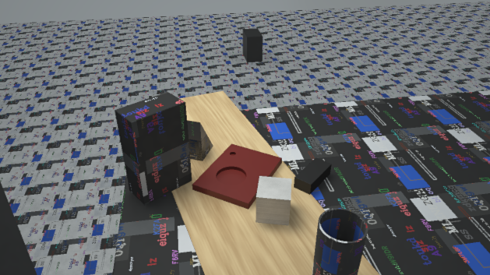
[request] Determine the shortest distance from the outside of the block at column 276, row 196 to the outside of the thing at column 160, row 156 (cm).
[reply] 12.2 centimeters
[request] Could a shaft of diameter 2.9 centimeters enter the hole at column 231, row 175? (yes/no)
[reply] yes
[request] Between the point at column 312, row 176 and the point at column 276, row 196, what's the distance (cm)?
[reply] 10.9 centimeters
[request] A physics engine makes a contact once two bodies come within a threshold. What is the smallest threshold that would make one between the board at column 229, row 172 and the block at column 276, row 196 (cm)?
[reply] 0.6 centimeters
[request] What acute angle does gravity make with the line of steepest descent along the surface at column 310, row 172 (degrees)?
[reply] 90 deg
